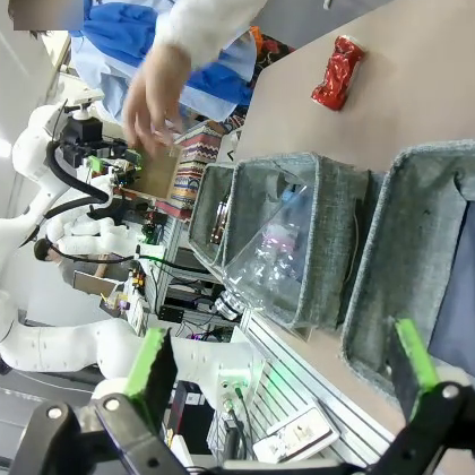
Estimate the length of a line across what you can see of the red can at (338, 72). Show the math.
Real size ≈ 4.5 cm
Opposite edges: (327, 67), (352, 78)
Size in pixels = √((352 − 327)² + (78 − 67)²) = 27 px
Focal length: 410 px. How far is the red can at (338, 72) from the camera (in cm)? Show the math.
Depth = focal length × real size / size in pixels = 410 × 4.5 / 27 = 68.3 cm
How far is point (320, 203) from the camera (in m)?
0.466
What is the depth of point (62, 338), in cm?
85.6
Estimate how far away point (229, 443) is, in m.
0.924
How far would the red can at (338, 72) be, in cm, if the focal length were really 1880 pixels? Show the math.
Depth = focal length × real size / size in pixels = 1880 × 4.5 / 27 = 313.3 cm
